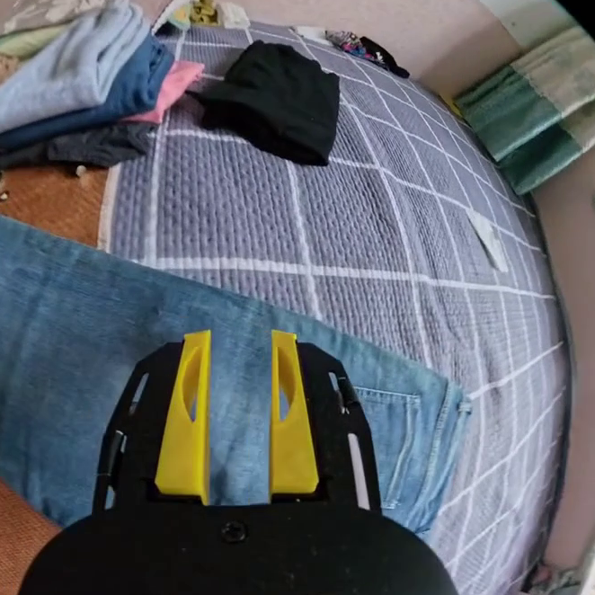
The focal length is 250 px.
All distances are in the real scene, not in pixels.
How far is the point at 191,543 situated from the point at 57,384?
0.27m

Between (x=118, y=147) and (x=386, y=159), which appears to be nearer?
(x=118, y=147)

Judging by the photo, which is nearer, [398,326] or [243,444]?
[243,444]

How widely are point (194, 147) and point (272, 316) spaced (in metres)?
0.27

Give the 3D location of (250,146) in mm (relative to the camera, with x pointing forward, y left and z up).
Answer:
(359, 64, 238)

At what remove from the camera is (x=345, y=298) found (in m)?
0.35

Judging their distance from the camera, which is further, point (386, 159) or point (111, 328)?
point (386, 159)

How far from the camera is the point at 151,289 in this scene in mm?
239

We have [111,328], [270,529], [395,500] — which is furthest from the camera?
[395,500]

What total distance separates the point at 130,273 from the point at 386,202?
42.8cm

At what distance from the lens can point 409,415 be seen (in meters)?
0.33

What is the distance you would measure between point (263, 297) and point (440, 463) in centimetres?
42.5

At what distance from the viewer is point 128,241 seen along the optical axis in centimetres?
24.3

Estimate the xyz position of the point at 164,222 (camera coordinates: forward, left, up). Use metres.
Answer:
(0.266, 0.152, 0.094)

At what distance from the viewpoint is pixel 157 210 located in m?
0.27

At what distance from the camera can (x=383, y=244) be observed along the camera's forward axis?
407 mm

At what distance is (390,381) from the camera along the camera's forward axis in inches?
13.19

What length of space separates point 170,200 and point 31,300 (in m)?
0.20

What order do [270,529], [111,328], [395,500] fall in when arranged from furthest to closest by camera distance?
[395,500] > [111,328] > [270,529]

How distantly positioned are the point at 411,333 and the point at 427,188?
37.4 centimetres

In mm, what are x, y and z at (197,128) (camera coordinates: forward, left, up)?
(330, 140, 270)

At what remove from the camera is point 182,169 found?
291 mm

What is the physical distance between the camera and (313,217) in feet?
1.19
